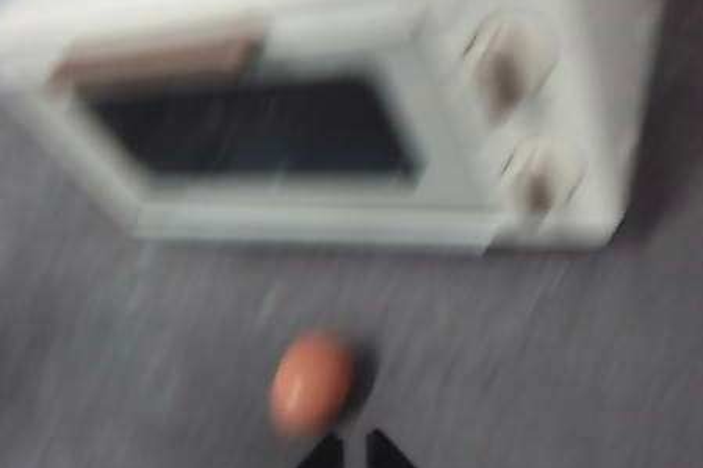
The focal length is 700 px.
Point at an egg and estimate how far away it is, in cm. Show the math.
Location: (312, 384)
Endpoints: (295, 435), (329, 334)
Span in pixels = sqrt((329 - 295)^2 + (435 - 334)^2) = 107 px
True span ≈ 6.1 cm
Depth = focal length * true span / span in pixels = 700 * 6.1 / 107 = 39.9 cm
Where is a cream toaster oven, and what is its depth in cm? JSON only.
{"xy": [420, 79], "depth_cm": 33.7}
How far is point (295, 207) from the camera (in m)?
0.471
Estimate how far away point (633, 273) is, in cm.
39.1
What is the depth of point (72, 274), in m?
0.591
